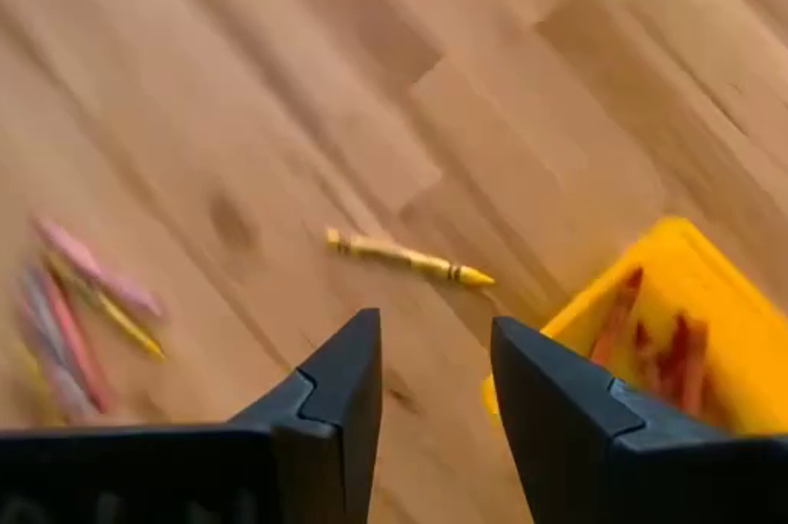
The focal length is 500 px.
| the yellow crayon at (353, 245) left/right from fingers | left: 4 cm |
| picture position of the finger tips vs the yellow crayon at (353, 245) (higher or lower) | lower |
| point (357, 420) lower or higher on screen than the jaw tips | lower |
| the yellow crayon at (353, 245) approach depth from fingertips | 16 cm |
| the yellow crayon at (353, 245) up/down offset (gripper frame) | down: 4 cm |
